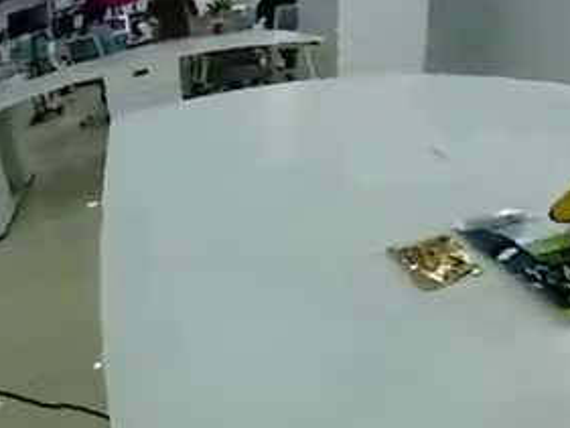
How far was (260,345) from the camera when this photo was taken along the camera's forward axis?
0.912 ft

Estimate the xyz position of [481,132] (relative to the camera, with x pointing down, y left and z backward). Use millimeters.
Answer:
(-151, -324, -667)

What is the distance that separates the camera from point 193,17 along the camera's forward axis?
128.78 inches

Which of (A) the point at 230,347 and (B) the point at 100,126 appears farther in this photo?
(B) the point at 100,126

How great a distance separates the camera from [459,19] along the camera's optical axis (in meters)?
3.11

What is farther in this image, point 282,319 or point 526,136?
point 526,136

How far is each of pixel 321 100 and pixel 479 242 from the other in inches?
22.18

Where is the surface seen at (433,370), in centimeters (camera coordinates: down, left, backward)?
(9.7, -9.3, -24.5)

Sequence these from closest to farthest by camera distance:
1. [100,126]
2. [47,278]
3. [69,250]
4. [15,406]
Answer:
[15,406], [47,278], [69,250], [100,126]

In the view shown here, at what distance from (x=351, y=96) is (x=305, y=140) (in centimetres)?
30.7

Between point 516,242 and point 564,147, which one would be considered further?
point 564,147

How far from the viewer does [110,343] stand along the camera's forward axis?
292mm

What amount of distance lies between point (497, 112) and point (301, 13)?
254.5 centimetres

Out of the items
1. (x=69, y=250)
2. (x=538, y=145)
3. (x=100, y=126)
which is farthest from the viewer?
(x=100, y=126)

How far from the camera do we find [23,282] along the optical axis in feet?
5.62

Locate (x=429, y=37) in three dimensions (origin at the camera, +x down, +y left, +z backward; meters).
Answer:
(-1.652, -1.208, -3.494)

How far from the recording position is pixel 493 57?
9.557ft

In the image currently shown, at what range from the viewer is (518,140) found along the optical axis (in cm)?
64.5

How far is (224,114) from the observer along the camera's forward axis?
815 mm

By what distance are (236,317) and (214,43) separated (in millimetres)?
2515

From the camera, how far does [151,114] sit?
2.931 feet

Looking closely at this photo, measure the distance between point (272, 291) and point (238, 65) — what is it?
332.4 cm

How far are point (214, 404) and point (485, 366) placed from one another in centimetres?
17.6
